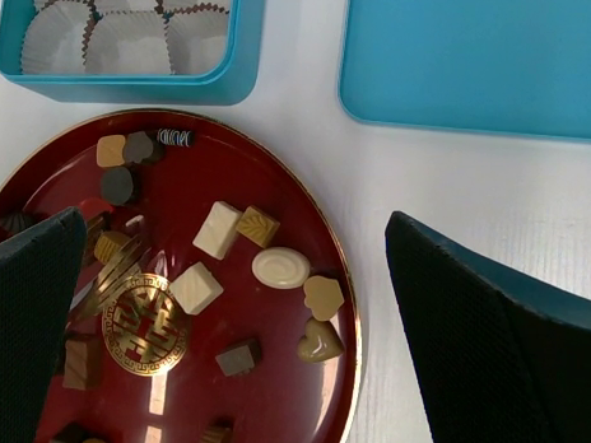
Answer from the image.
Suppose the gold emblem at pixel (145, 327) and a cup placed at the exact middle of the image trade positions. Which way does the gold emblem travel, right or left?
right
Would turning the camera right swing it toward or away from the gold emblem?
away from
